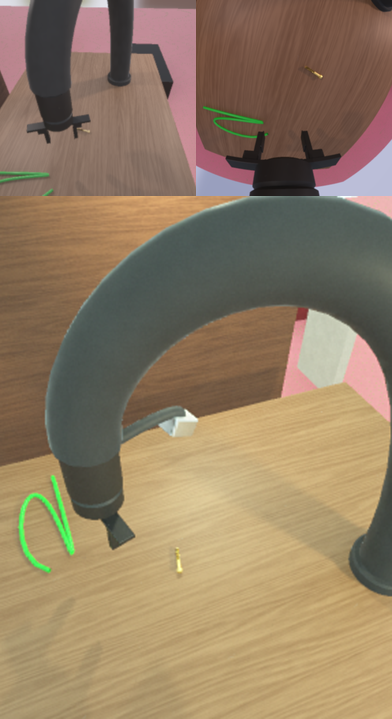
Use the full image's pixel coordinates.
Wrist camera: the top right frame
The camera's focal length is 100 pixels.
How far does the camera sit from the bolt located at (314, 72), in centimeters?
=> Roughly 17.7 cm
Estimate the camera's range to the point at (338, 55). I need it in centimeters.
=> Roughly 17.3 cm
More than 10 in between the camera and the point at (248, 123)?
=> No
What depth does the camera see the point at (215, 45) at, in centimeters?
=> Roughly 13.4 cm
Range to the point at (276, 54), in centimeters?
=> Roughly 16.1 cm
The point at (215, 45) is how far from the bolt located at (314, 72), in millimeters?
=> Roughly 190 mm
